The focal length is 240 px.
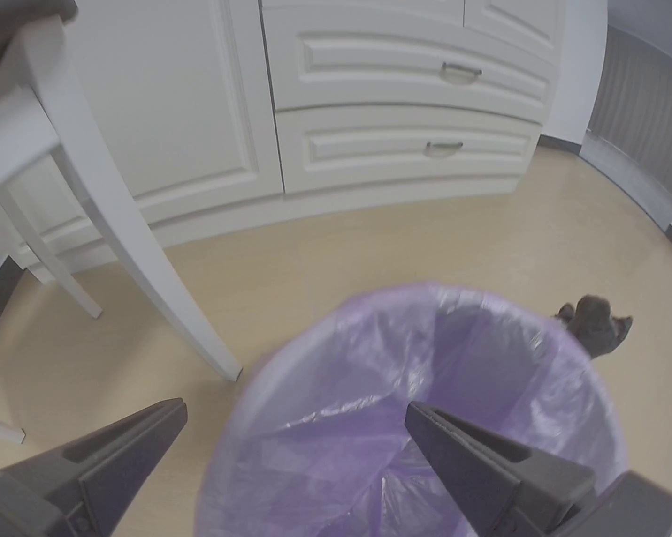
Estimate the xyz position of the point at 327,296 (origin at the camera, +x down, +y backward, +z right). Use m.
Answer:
(0.050, -0.438, -0.015)

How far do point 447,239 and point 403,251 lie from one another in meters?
0.13

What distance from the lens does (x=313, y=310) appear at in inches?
16.33

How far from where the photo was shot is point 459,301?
0.453ft

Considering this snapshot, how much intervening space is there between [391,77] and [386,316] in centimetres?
49.0

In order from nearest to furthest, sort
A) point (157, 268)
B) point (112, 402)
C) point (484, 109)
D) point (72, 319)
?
point (157, 268) → point (112, 402) → point (72, 319) → point (484, 109)

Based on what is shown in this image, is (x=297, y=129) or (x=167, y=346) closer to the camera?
(x=167, y=346)

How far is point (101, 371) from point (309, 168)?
1.909 ft

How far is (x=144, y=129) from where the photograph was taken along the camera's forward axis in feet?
1.06

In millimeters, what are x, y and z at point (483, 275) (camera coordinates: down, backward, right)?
(10, -490, 315)

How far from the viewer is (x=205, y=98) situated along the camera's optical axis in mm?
334

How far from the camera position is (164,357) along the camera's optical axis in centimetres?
32.8

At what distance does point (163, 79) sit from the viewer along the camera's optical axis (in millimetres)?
282

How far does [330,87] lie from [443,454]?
1.681 feet

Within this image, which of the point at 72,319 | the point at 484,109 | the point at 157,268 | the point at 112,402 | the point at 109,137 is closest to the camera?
the point at 157,268

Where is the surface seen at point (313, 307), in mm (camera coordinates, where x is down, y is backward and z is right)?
(67, -419, -38)

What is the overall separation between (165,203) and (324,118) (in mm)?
371

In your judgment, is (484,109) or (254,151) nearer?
(254,151)

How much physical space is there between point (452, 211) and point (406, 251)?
246 mm

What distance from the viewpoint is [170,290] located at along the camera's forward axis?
0.17 metres

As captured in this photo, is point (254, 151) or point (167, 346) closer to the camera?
point (167, 346)

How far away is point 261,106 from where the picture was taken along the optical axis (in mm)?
381

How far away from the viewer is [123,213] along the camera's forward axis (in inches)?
4.57
